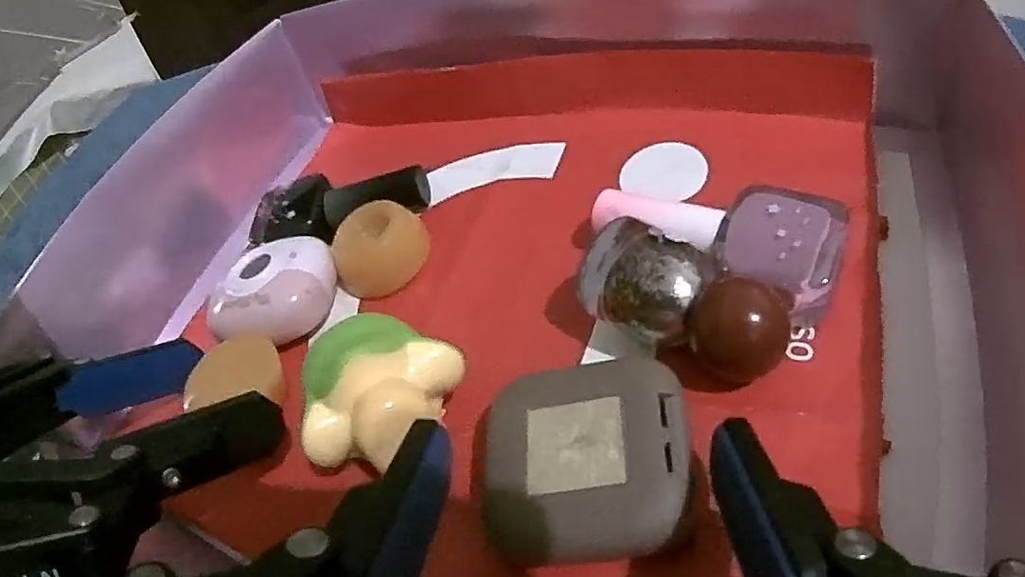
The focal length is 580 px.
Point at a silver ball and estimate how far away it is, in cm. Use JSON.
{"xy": [649, 285], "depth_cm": 14.9}
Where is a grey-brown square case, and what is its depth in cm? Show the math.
Position in the image: (587, 466)
Opposite edges: (483, 474), (689, 451)
Size in pixels = √((689 − 483)² + (474 − 451)²) = 207 px
True size ≈ 4.6 cm
Distance = focal length × true size ÷ size in pixels = 580 × 4.6 ÷ 207 = 12.9 cm
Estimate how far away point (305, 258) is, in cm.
18.7
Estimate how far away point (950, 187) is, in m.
0.176
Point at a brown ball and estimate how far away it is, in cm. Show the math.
Position in the image: (739, 328)
Opposite edges: (722, 380), (755, 280)
Size in pixels = √((755 − 722)² + (380 − 280)²) = 105 px
True size ≈ 2.6 cm
Distance = focal length × true size ÷ size in pixels = 580 × 2.6 ÷ 105 = 14.4 cm
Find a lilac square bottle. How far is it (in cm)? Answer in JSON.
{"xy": [787, 237], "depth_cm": 15.3}
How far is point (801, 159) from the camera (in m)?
0.194
